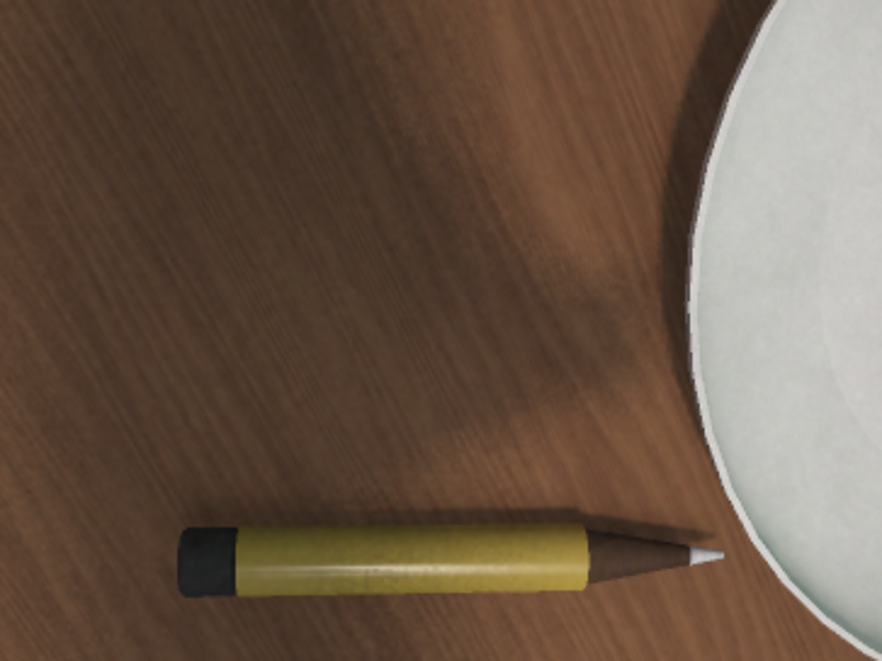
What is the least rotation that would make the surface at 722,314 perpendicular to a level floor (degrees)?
60 degrees
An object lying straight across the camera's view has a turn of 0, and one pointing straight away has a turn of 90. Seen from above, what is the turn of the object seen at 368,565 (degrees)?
2 degrees
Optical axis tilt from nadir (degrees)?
13 degrees
